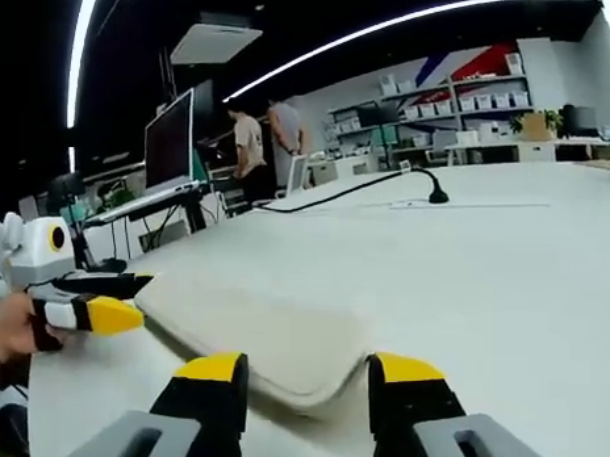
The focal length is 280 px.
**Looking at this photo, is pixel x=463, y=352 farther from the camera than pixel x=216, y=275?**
No

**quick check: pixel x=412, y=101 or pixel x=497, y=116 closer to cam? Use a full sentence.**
Between pixel x=412, y=101 and pixel x=497, y=116, the one that comes first in depth is pixel x=497, y=116.

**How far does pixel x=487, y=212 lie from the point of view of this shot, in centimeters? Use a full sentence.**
Along the camera's viewing axis, pixel x=487, y=212 is 34.5 cm out.

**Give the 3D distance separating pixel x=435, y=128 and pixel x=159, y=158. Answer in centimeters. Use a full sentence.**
The real-world distance between pixel x=435, y=128 and pixel x=159, y=158 is approximately 470.0 cm.

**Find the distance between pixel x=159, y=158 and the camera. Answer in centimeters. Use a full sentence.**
Pixel x=159, y=158 appears at a camera distance of 72.5 cm.

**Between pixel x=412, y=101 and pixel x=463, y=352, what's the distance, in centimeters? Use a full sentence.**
Taking depth into account, pixel x=412, y=101 and pixel x=463, y=352 are 520.7 cm apart.

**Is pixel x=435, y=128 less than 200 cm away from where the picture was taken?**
No

